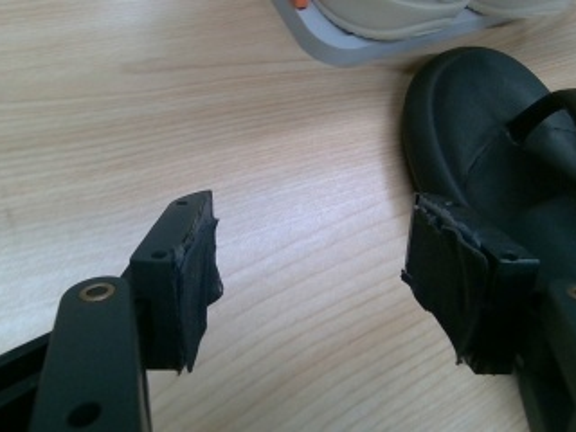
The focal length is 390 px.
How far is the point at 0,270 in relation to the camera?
0.421 feet

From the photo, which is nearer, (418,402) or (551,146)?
(418,402)

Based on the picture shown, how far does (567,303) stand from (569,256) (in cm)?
14.6

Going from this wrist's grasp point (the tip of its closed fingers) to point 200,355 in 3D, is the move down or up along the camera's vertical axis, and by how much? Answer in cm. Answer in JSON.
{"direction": "down", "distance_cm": 4.8}

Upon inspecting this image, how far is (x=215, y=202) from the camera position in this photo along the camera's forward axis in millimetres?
161

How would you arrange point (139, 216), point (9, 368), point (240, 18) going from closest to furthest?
1. point (9, 368)
2. point (139, 216)
3. point (240, 18)

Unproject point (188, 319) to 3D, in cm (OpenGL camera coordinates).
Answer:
(-2.0, -2.1, -7.8)

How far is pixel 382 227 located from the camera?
0.593 feet

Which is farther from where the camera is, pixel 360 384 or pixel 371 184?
pixel 371 184

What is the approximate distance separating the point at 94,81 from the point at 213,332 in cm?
11.7

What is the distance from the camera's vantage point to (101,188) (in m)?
0.149

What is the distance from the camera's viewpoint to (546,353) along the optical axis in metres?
0.068

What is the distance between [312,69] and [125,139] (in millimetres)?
103

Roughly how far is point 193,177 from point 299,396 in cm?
9.5

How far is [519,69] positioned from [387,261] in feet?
0.462

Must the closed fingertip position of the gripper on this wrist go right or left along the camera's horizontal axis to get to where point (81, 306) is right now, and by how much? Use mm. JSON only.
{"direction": "left", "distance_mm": 40}

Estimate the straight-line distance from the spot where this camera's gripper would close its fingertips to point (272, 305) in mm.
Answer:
53

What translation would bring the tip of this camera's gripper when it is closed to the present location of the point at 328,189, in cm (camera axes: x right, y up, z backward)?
(1.3, 1.4, -6.8)

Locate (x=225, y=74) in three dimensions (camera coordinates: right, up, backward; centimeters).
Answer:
(-3.0, 6.8, -18.7)

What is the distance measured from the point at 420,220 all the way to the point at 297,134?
0.100 m

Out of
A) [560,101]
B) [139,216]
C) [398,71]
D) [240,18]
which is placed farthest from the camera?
[398,71]

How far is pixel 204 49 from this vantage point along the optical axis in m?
0.189

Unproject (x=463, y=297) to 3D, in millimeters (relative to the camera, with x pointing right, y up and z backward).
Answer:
(36, -17, -81)

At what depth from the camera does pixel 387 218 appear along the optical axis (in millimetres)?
184

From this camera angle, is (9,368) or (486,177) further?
(486,177)

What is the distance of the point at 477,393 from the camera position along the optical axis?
0.164 m

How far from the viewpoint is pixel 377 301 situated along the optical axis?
0.545 ft
